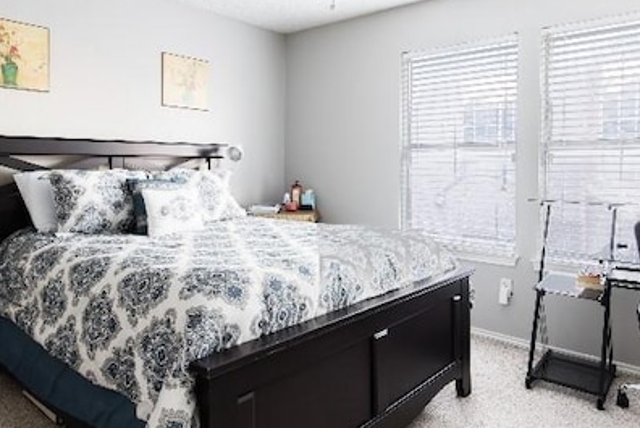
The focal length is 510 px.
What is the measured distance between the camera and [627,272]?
2.69 m

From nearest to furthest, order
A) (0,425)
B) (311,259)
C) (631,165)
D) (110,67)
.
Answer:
(311,259), (0,425), (631,165), (110,67)

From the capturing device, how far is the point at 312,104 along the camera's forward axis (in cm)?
464

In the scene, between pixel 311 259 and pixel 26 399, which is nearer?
pixel 311 259

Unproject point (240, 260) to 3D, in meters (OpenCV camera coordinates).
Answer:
(-0.31, 0.18, 2.03)

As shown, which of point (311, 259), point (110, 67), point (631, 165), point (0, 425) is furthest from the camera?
point (110, 67)

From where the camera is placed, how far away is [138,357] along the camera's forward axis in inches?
67.1

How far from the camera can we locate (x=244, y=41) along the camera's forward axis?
4.45 metres

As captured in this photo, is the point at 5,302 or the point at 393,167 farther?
the point at 393,167

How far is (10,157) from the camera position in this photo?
3081 millimetres

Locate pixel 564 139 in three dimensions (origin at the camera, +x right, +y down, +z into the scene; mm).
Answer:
(1592, -488, 3263)

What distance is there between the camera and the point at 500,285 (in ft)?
11.9

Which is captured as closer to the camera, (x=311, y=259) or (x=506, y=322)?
(x=311, y=259)

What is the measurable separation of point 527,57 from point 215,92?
2449 millimetres

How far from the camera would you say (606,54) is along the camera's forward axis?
303 cm

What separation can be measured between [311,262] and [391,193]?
87.7 inches

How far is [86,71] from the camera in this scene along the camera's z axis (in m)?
3.44

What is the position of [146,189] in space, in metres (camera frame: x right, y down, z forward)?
(-0.97, -0.14, 2.90)

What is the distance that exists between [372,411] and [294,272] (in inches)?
27.1

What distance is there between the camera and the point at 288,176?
16.1 ft

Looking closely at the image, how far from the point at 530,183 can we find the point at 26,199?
3.11 metres

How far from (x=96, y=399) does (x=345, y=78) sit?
10.5 ft

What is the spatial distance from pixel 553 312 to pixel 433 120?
1602 mm
